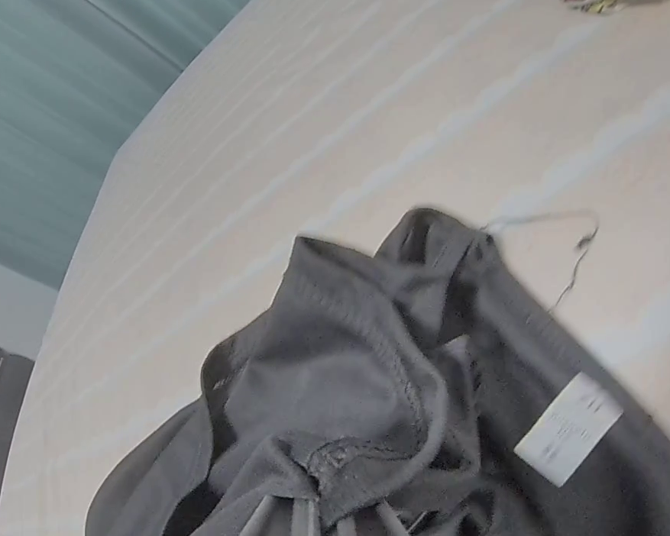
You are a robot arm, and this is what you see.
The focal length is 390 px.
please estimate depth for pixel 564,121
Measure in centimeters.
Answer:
17.2 centimeters.
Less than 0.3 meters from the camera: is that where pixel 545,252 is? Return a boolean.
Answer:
True
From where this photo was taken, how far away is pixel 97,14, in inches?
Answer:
44.3 inches.
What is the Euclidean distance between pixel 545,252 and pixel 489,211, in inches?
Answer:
1.4 inches.
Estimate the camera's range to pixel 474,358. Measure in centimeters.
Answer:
13.8 centimeters.
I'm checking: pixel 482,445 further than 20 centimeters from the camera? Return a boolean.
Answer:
False
